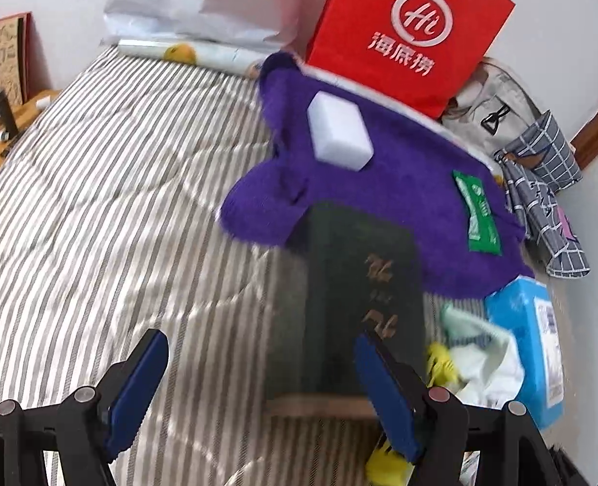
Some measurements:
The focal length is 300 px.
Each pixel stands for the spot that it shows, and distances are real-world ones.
The spot at 439,157 and the spot at 144,97 are 37 centimetres apart.
The image puts the spot at 399,146 at a depth of 35 centimetres.
Looking at the spot at 405,329 and the spot at 144,97, the one further back is the spot at 144,97.
